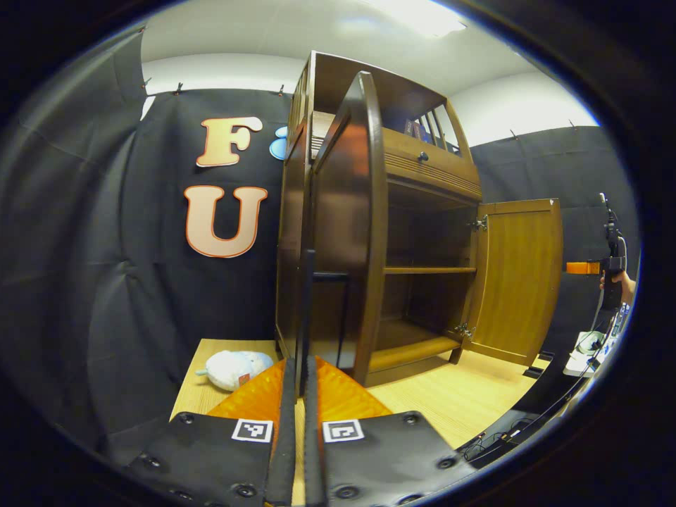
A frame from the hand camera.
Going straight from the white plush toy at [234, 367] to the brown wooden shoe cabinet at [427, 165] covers 29.5 inches.
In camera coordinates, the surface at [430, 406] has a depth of 16.1 inches.
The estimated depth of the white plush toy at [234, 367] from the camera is 16.7 inches.
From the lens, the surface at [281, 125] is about 32.7 inches away.
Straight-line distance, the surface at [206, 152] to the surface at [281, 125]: 14.0 inches.
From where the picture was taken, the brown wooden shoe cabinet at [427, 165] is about 20.6 inches away.
